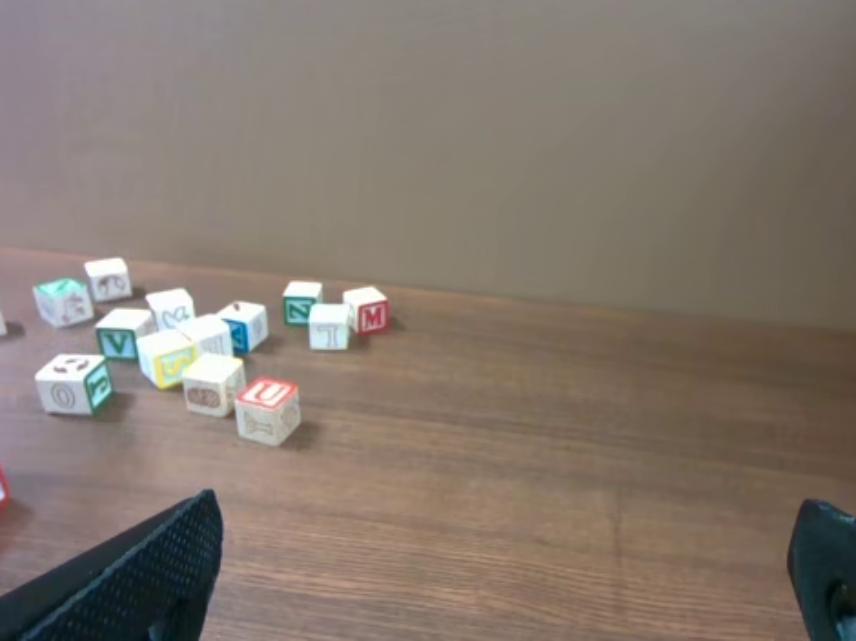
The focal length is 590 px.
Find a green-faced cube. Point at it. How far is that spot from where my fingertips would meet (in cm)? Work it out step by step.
Where the fingertips would meet: at (504, 528), depth ≈ 9.5 cm
Green-faced cube: at (71, 379), depth ≈ 38.5 cm
Ahead = object depth - fingertip depth = 38.5 - 9.5 = 29.0 cm
Right of the fingertips ≈ -28.5 cm
Down from the fingertips ≈ 1.0 cm
Total distance = sqrt(ahead^2 + right^2 + down^2) = sqrt(29.0^2 + (-28.5)^2 + 1.0^2) = 40.7 cm
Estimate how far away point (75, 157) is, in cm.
59.7
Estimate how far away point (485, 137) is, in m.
0.57
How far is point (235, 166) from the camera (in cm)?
59.4
